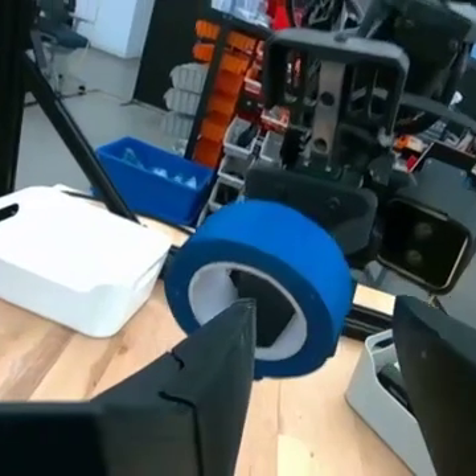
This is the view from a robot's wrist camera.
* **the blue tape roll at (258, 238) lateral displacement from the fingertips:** 18 millimetres left
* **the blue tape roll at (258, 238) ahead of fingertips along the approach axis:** 28 millimetres
